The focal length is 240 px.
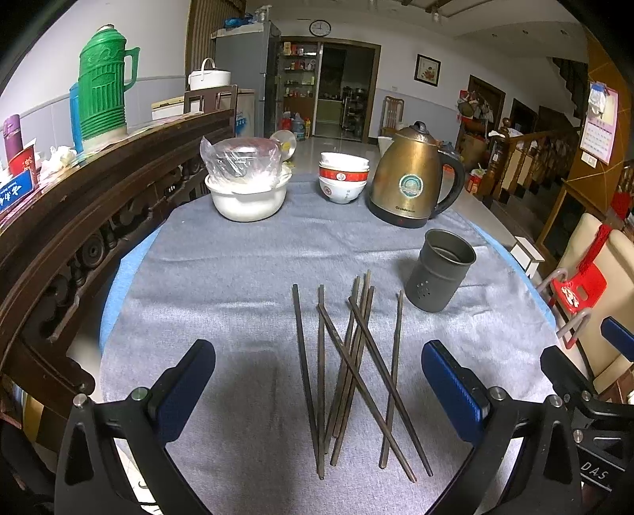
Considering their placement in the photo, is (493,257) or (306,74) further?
(306,74)

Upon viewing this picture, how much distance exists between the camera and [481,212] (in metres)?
2.284

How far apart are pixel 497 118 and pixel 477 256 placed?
5.502m

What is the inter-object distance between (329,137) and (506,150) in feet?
10.338

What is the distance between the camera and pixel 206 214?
1.606 ft

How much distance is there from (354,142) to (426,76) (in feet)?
6.675

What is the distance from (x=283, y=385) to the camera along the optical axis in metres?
0.242

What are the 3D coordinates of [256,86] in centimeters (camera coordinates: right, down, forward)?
(-66.6, -205.7, 205.8)

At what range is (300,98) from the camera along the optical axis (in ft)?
11.633

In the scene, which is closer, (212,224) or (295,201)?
(212,224)

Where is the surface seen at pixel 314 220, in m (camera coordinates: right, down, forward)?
(-0.005, -0.106, 0.498)

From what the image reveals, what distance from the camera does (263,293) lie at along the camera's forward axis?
339 millimetres

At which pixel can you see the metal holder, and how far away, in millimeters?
(442, 274), 289 millimeters

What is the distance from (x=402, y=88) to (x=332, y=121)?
1.629 metres

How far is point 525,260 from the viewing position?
140.1 cm

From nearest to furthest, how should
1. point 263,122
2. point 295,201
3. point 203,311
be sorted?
point 203,311
point 295,201
point 263,122

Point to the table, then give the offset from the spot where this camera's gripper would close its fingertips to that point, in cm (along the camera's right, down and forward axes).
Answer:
[221,278], offset (-14.4, -2.5, 22.2)

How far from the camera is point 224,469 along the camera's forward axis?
16.3 cm

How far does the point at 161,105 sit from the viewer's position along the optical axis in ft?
3.740

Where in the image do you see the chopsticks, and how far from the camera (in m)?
(353, 372), 0.254 m
